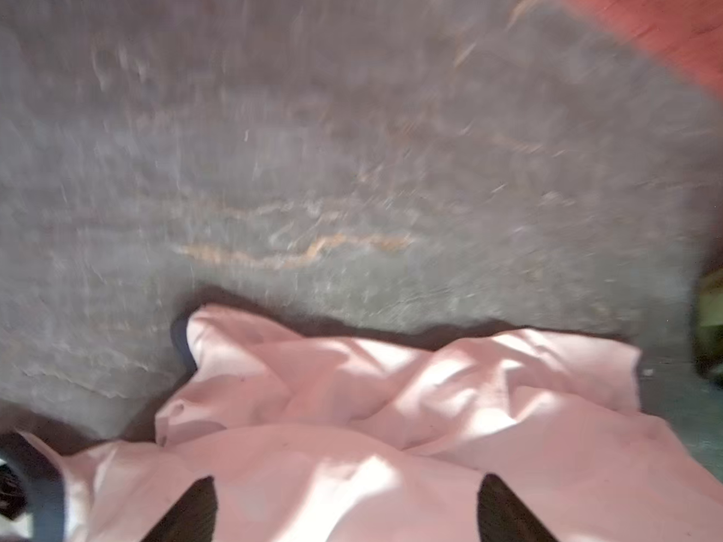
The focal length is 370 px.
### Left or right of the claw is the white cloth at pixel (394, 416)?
right

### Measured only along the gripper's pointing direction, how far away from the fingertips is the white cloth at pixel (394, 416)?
about 13.9 centimeters

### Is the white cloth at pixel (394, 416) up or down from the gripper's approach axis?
down

